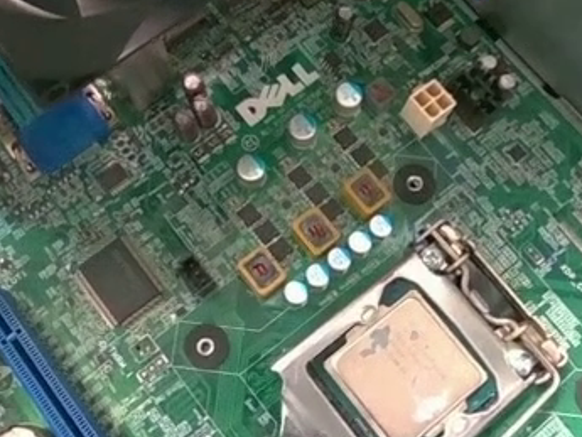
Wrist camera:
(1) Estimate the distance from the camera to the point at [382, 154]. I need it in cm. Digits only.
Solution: 19.0
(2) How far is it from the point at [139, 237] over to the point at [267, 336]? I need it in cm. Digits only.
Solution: 4.4
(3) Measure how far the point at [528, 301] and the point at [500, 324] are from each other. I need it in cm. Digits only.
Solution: 1.2
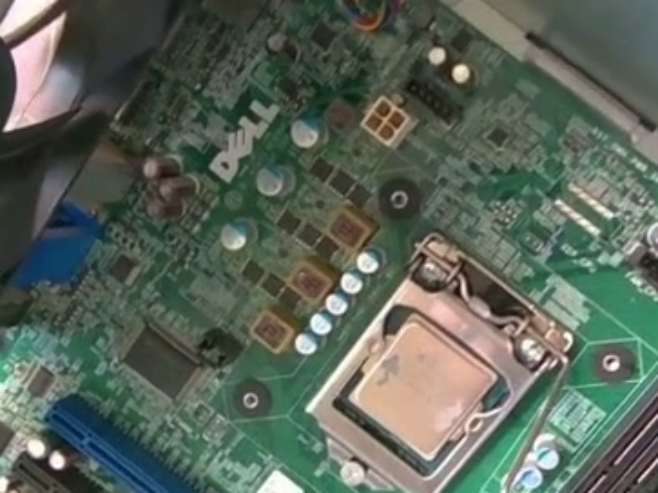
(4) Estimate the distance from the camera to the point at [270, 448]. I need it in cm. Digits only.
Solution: 21.6
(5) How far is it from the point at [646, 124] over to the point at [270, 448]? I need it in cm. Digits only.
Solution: 14.3
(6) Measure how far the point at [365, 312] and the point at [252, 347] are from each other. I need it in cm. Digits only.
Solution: 3.6
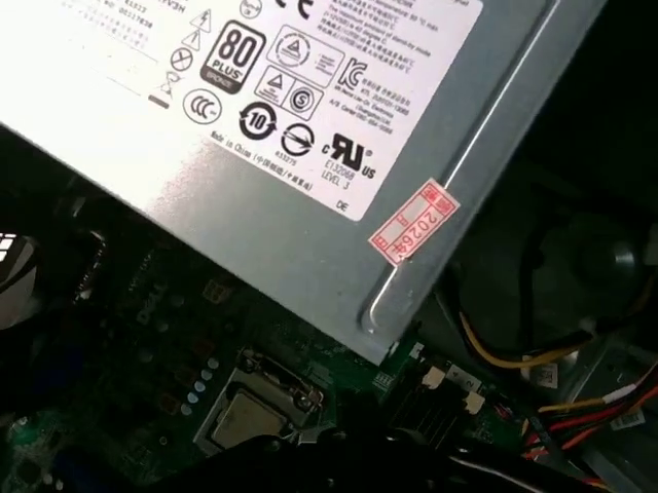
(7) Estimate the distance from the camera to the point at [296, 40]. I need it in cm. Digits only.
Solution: 7.0
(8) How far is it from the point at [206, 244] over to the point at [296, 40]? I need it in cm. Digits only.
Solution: 3.9
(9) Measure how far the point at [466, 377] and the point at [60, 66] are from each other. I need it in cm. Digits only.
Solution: 19.4
